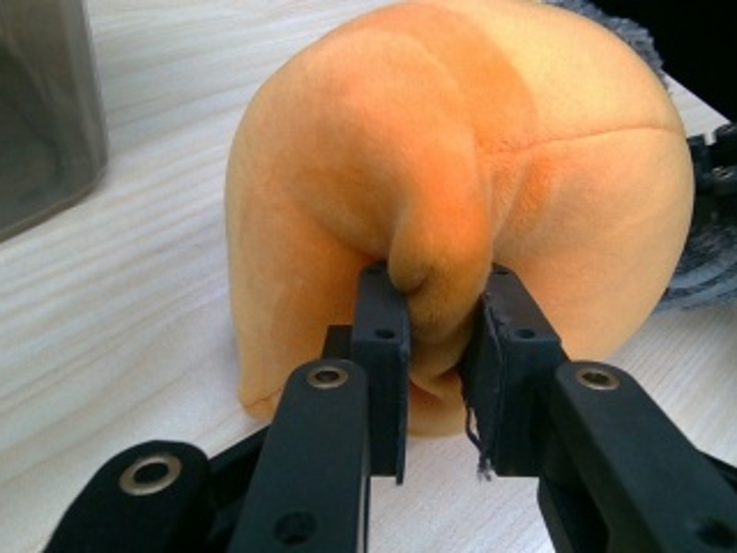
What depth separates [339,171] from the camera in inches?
3.37

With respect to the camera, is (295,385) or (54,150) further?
(54,150)

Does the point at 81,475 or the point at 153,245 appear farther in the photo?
the point at 153,245

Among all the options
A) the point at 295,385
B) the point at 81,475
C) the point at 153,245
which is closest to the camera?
the point at 295,385

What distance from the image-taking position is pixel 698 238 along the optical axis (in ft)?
0.63

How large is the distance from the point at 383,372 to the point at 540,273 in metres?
0.04

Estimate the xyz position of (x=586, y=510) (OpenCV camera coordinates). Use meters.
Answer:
(0.028, 0.030, 0.064)

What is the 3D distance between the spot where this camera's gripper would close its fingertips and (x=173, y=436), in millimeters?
94

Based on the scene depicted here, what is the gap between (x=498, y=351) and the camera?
7.5cm

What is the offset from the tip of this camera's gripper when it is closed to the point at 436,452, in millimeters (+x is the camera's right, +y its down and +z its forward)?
(7, 53, 54)

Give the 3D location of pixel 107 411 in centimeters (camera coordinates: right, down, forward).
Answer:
(-7.9, 4.1, 15.4)

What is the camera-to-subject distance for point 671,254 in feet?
0.37

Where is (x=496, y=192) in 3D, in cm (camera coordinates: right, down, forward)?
(2.4, -1.6, 9.4)

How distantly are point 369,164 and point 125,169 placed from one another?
0.16 m

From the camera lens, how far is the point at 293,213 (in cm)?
9.5

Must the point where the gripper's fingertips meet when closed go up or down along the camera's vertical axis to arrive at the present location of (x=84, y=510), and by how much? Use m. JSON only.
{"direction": "down", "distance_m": 0.018}

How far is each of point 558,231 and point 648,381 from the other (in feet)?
0.45

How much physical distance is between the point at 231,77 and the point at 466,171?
20.3 centimetres

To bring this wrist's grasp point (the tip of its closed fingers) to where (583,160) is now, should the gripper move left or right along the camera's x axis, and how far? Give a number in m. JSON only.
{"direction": "right", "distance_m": 0.024}

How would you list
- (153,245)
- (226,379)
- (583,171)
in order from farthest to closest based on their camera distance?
(153,245)
(226,379)
(583,171)

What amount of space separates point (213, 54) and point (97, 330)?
158mm

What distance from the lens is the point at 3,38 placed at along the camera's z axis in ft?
0.42

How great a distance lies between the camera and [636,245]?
3.92 inches

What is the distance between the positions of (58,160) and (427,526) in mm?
170

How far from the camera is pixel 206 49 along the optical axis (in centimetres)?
25.5

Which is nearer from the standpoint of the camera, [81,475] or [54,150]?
[81,475]

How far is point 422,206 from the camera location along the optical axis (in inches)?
3.13
